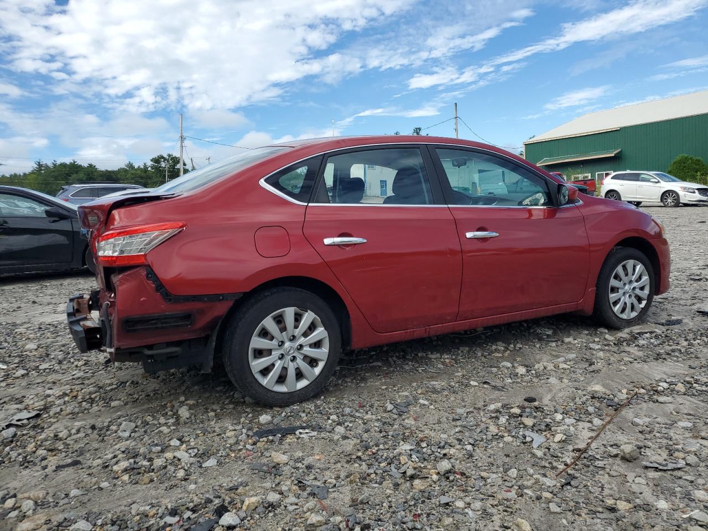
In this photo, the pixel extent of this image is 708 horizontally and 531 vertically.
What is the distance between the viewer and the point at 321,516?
231cm

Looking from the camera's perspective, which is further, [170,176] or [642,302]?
[170,176]

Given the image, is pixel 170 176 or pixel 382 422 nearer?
pixel 382 422

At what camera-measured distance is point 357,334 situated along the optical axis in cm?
355

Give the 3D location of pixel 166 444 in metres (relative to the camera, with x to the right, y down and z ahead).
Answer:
(-1.02, 0.97, 2.96)

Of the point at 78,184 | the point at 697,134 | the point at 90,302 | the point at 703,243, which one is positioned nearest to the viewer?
the point at 90,302

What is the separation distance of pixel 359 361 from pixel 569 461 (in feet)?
5.99

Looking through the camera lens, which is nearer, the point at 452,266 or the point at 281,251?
the point at 281,251

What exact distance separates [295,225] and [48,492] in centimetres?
183

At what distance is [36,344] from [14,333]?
0.59 meters

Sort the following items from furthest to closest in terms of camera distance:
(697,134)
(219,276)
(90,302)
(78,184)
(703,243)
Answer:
1. (697,134)
2. (78,184)
3. (703,243)
4. (90,302)
5. (219,276)

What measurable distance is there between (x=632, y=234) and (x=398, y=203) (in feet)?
7.66

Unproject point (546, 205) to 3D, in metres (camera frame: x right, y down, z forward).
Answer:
(1.54, -0.48, 4.38)

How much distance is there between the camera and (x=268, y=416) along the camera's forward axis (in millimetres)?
3266

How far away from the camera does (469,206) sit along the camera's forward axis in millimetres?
3975

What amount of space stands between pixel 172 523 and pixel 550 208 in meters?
3.47

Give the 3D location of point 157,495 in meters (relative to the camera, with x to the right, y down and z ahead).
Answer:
(-0.89, 1.05, 2.49)

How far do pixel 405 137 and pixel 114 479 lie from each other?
282cm

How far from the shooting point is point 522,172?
14.3 ft

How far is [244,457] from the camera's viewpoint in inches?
111

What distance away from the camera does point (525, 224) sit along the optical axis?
4.16m

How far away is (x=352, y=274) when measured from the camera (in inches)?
135

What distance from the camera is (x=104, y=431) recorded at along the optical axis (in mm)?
3143
